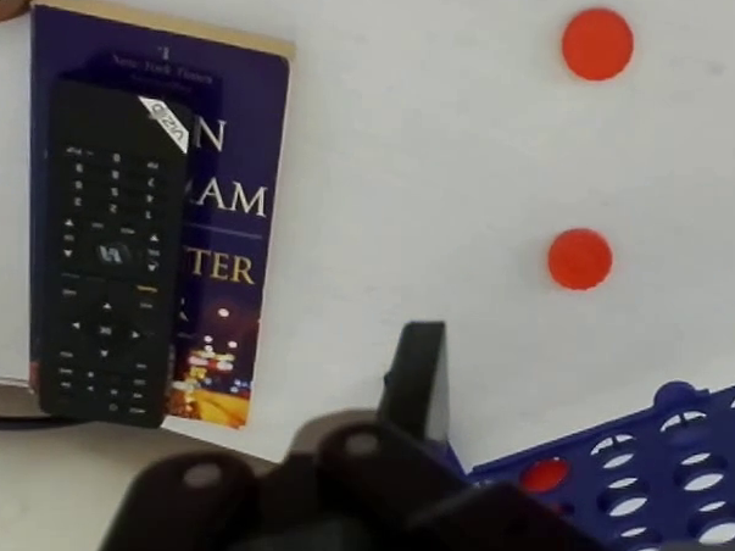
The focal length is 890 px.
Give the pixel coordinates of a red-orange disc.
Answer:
(543, 476)

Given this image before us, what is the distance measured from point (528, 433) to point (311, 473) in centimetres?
36.9

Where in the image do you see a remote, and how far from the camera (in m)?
(110,260), 0.409 m

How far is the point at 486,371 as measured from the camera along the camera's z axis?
45.7 centimetres

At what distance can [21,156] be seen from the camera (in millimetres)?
441

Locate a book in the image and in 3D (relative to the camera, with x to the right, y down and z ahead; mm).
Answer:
(238, 115), at (-54, -69, 398)

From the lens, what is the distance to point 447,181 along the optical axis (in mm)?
417

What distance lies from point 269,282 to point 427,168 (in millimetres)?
97

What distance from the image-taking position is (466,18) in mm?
385

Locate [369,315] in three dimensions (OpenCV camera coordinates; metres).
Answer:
(0.002, 0.020, 0.452)

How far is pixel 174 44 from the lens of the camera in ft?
1.276

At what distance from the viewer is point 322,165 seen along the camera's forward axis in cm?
42.3

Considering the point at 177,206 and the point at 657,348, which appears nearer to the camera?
the point at 177,206

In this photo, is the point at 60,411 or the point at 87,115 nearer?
the point at 87,115

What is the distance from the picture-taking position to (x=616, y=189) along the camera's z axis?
0.408 m

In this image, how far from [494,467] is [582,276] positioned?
0.105 meters

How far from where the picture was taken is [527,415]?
0.465 m

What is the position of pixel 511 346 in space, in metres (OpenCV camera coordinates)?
(0.073, 0.036, 0.450)

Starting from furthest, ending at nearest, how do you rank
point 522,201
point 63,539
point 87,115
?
1. point 63,539
2. point 522,201
3. point 87,115

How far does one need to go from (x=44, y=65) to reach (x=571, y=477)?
0.945 ft
